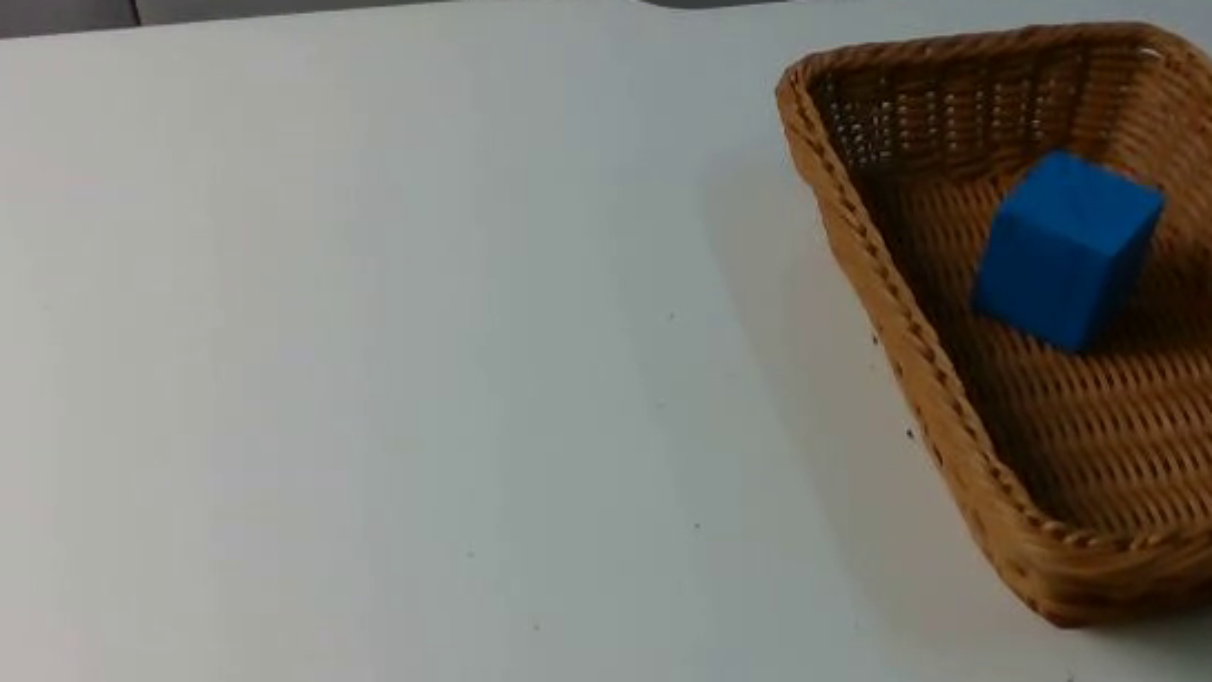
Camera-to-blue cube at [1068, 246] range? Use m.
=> The blue cube at [1068, 246] sits about 0.53m away.
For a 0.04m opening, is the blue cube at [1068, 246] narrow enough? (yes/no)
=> no
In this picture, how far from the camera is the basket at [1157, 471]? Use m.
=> Its depth is about 0.53m.
